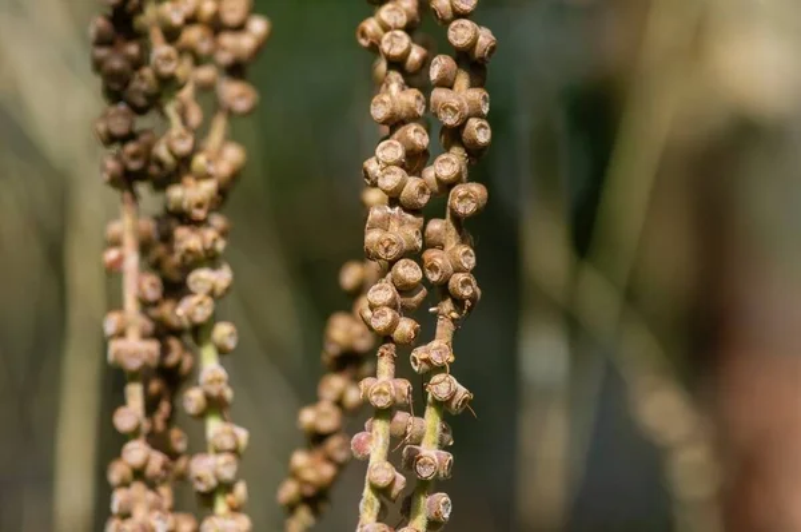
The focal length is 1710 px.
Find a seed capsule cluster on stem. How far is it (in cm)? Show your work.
Location: (331, 403)
Opposite edges: (299, 531), (379, 197)
Apparent size = sqrt((379 - 299)**2 + (531 - 197)**2) = 343 px
True size ~ 4.7 cm
Depth = focal length * true size / apparent size = 1710 * 4.7 / 343 = 23.4 cm
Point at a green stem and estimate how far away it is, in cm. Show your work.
Location: (211, 411)
Opposite edges: (206, 322), (220, 515)
Apparent size = sqrt((220 - 206)**2 + (515 - 322)**2) = 194 px
True size ~ 2.5 cm
Depth = focal length * true size / apparent size = 1710 * 2.5 / 194 = 22.0 cm
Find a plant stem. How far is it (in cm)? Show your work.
Location: (441, 334)
Opposite edges: (421, 531), (465, 62)
Apparent size = sqrt((465 - 421)**2 + (531 - 62)**2) = 471 px
True size ~ 5.3 cm
Depth = focal length * true size / apparent size = 1710 * 5.3 / 471 = 19.2 cm
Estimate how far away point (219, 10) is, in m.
0.23
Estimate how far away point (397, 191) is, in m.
0.19
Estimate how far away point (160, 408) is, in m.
0.23
